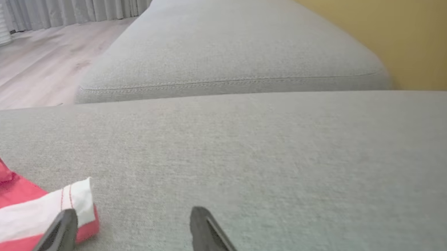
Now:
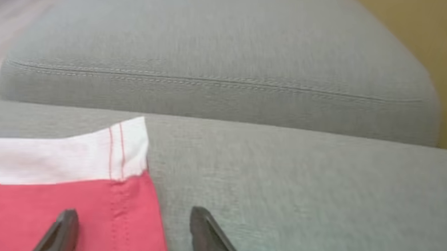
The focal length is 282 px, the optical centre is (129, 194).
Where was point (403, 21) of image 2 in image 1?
[363, 26]
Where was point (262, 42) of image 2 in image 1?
[252, 53]
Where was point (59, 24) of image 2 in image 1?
[113, 62]
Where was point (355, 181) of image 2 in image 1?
[301, 98]
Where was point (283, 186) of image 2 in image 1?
[263, 103]
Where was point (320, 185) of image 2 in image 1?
[283, 101]
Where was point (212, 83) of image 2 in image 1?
[223, 82]
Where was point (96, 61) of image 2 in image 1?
[143, 80]
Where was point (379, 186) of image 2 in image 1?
[314, 98]
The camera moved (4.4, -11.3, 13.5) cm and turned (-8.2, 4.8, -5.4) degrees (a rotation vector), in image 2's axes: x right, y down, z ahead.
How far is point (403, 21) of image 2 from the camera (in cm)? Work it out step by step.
In image 1: (363, 26)
Lens distortion: too large to triangulate
Depth by eye ~ 41.9 cm
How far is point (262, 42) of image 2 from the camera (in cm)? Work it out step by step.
In image 1: (252, 53)
Lens distortion: small
With the camera's turn undone = (252, 53) rotated by (8.2, -4.8, 5.4) degrees = (249, 17)
Disparity in y = 17 - 42 = -25 px
Pixels from centre = 17 - 194 = -177 px
Depth = (focal length * move down - pixels from centre * move ahead) / disparity = (282 * (-11.3) - (-177) * 13.5) / (-25) = (-3186.6 - (-2389.5)) / (-25) = -797.1 / (-25) = 31.9 cm
